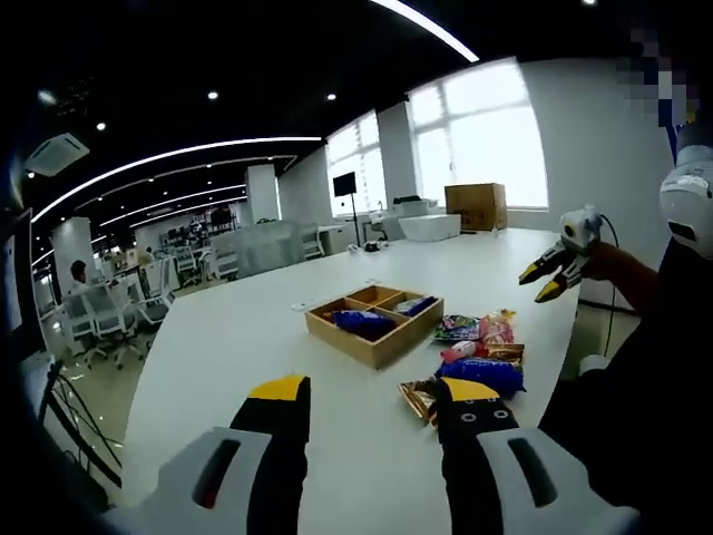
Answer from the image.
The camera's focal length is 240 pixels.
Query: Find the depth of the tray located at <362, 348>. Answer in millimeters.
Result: 343
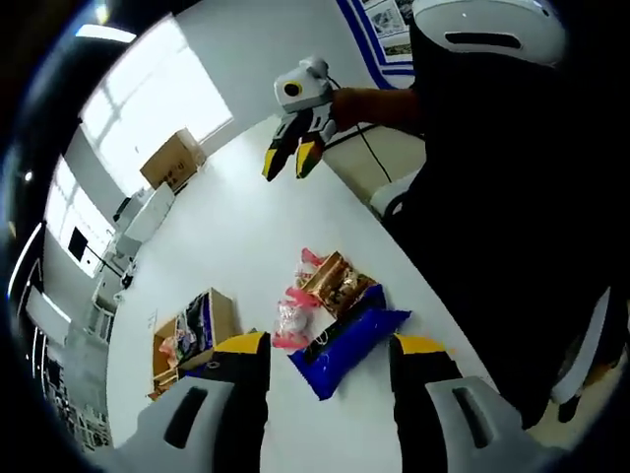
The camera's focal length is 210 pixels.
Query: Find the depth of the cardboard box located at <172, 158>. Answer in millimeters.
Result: 1191
